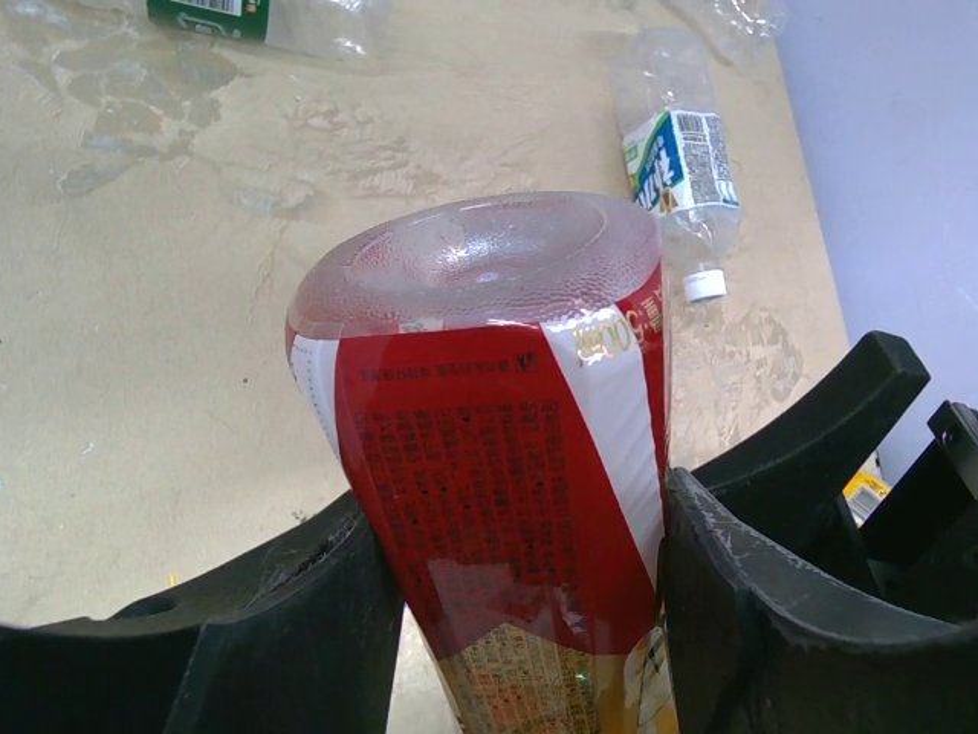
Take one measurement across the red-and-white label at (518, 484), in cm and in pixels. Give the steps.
True size ≈ 4.7 cm
Endpoints: (366, 513), (665, 457)
Apparent size = √((665 - 366)² + (513 - 457)²) = 304 px
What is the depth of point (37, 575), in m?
0.298
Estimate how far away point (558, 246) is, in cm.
10.0
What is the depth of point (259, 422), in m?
0.354
